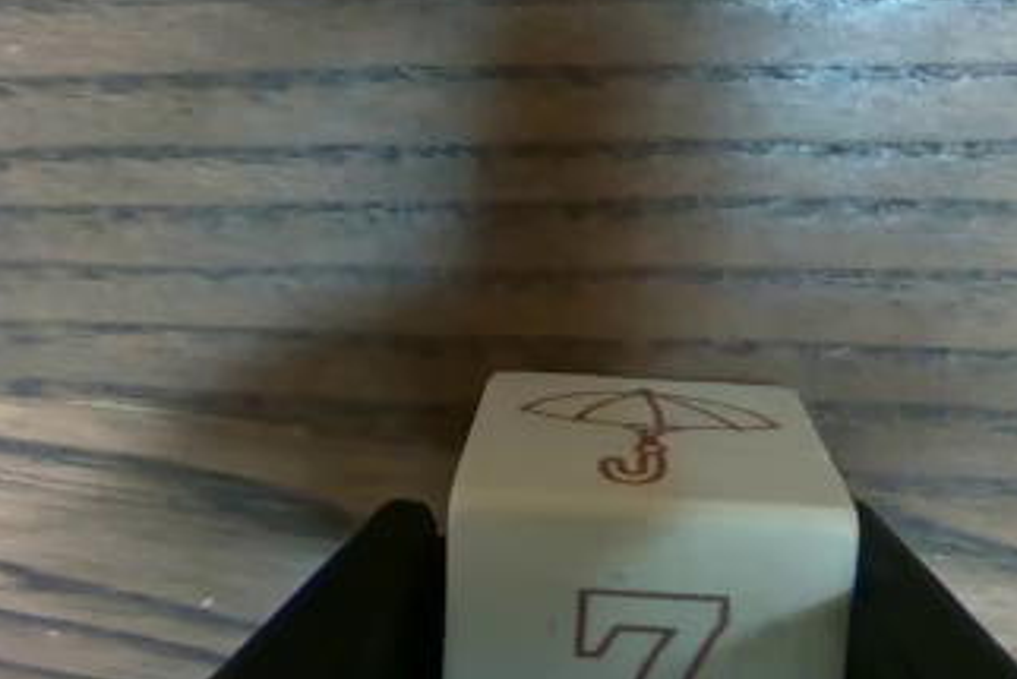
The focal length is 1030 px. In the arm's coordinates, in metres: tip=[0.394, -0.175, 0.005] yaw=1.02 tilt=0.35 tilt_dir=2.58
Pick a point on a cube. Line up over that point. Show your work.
Cube: pixel (649, 500)
Where the gripper would land: (589, 561)
Error right in the image ≈ 0.004 m
Error up in the image ≈ 0.012 m
Image right, in the arm's axes = (cos(yaw), sin(yaw)) = (cos(1.02), sin(1.02)) = (0.523, 0.852)
Image up, in the arm's axes = (-sin(yaw), cos(yaw)) = (-0.852, 0.523)
Move = error right × image right + error up × image up = 0.004 × (0.523, 0.852) + 0.012 × (-0.852, 0.523) = (-0.008, 0.010) m
Goal = tip + move = (0.394, -0.175) + (-0.008, 0.010) = (0.386, -0.165) m
Distance to move = √((-0.008)² + 0.010²) = 0.013 m
Lined up before moving (within 0.02 m)? 0.013 < 0.02, so yes
